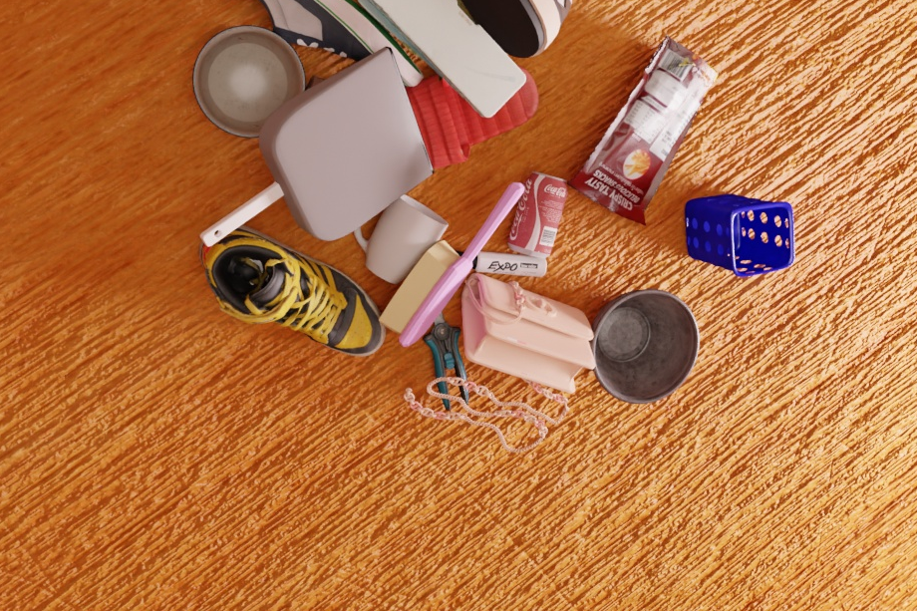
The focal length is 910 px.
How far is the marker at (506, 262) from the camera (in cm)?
110.5
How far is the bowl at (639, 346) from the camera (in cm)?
114.7
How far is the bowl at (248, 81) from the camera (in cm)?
98.0
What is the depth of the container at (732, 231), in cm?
113.2
